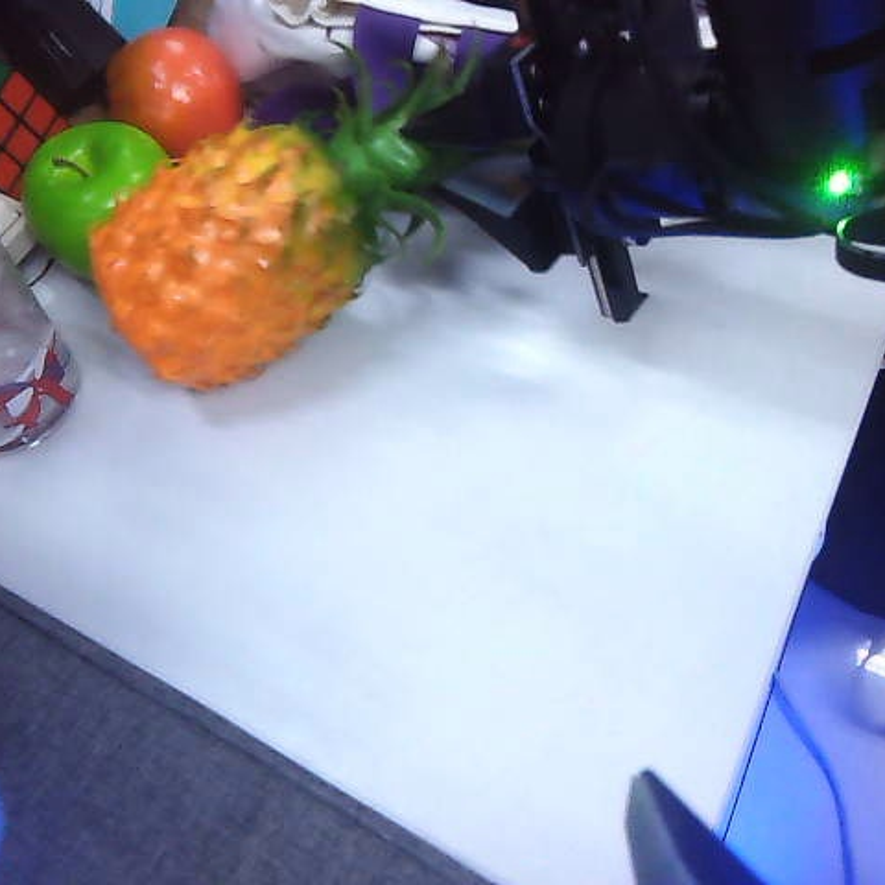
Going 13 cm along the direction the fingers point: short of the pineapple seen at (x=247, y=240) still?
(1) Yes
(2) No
(1)

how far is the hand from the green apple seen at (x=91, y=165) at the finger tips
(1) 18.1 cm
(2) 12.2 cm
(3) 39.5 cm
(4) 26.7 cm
(3)

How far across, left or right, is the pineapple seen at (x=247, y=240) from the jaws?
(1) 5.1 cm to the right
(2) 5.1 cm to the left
(2)

